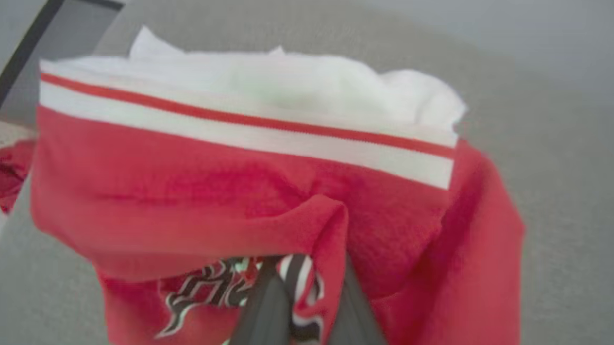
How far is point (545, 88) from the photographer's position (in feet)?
0.620

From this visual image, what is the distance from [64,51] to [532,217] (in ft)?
2.836

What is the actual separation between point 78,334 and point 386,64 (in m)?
0.272

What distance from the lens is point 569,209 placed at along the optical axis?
0.545 feet

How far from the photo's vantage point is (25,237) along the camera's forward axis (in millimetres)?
171

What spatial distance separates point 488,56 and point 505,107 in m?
0.045

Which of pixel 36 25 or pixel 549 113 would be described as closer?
pixel 549 113

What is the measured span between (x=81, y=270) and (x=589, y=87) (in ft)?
1.310

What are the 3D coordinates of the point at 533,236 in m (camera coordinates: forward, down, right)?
(0.162, 0.042, 0.147)

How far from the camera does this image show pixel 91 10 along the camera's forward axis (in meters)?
0.592

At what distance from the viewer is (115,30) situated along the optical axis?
0.207m

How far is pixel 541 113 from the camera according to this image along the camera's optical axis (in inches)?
7.20

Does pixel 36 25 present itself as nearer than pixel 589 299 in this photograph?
No

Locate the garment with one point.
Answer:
[212,193]

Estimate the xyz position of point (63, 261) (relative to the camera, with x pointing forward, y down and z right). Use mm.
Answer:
(166, 59, -160)

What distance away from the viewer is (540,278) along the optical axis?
0.156 metres

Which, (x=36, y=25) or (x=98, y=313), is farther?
(x=36, y=25)

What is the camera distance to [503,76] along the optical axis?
190mm
